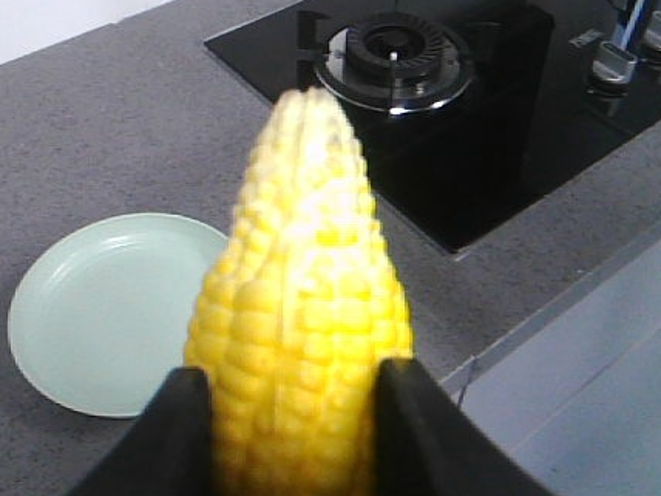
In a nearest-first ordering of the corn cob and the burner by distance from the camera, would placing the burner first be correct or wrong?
wrong
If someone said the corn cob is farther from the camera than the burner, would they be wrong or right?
wrong
